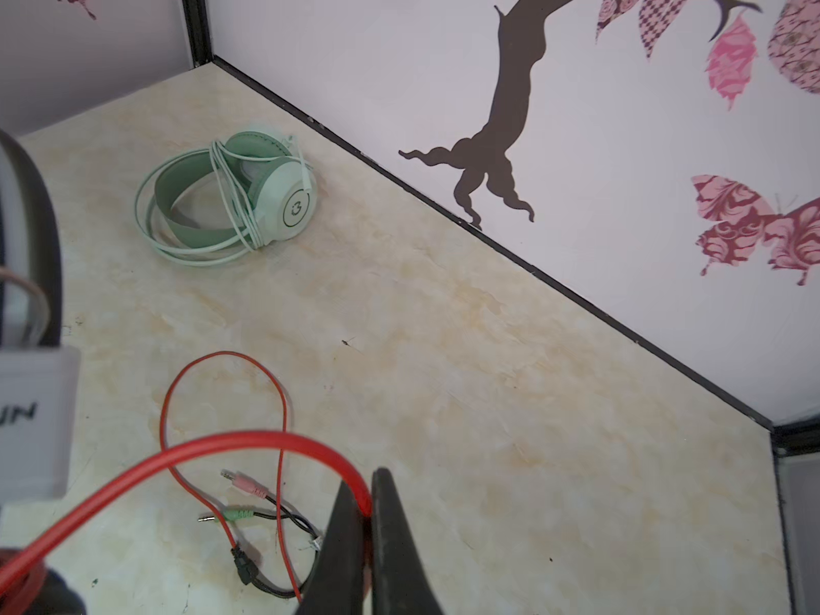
1. The gripper stays where it is. In which sideways direction in the picture should the back headphones near (282,205) be moved to line up with it?
right
2. Is the gripper located left or right of the plugs near (244,486) in the camera view?
right
3. Would going 60 cm forward take the gripper's fingertips beyond the back headphones near (282,205)? (Y/N)
Y
